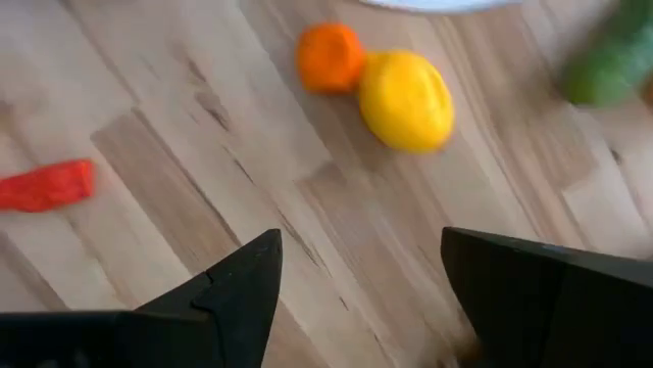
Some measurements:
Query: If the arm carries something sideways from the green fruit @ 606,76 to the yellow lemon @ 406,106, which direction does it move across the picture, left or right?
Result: left
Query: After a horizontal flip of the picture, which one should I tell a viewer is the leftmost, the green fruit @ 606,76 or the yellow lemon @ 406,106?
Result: the green fruit
